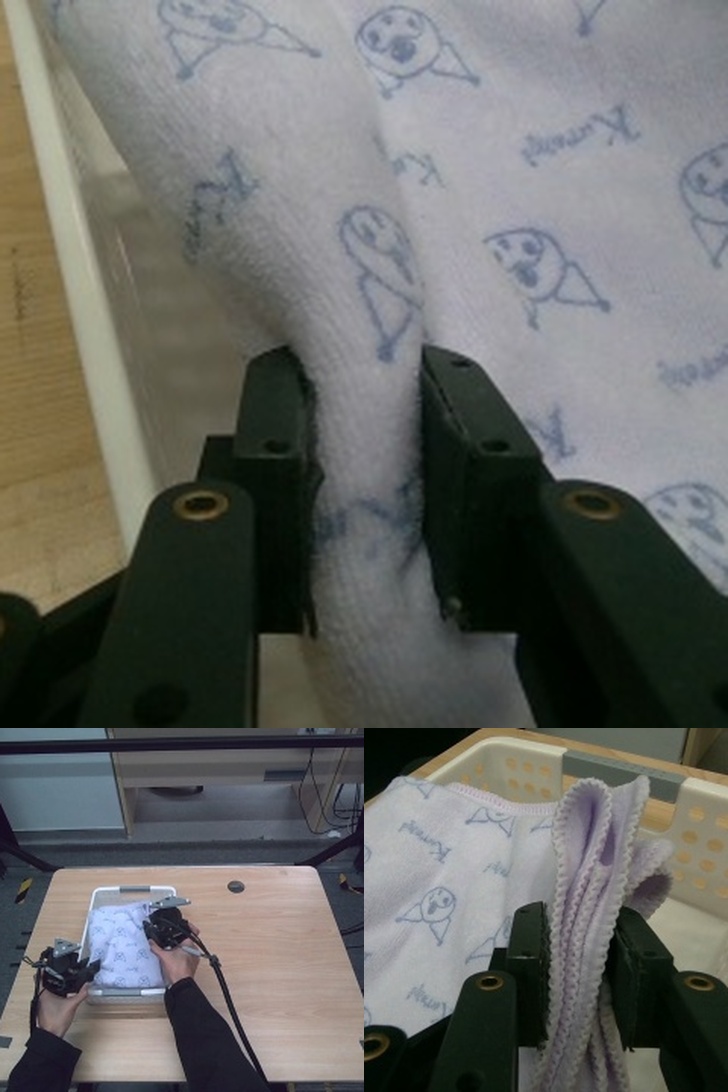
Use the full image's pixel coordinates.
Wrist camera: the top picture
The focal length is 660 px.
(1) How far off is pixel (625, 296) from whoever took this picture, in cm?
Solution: 15.6 cm, roughly.
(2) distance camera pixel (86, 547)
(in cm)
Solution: It's roughly 15.9 cm from the lens.
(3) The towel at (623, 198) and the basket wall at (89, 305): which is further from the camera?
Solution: the towel
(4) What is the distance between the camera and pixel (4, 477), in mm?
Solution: 164 mm.
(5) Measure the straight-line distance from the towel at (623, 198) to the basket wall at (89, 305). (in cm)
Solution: Approximately 13.3 cm.
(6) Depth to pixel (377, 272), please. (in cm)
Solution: Approximately 9.5 cm.
